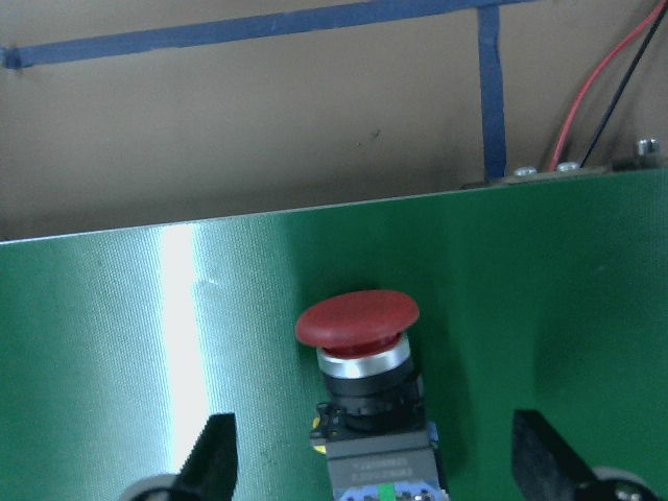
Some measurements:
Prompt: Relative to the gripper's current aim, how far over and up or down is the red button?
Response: left: 0.5 cm / up: 3.4 cm

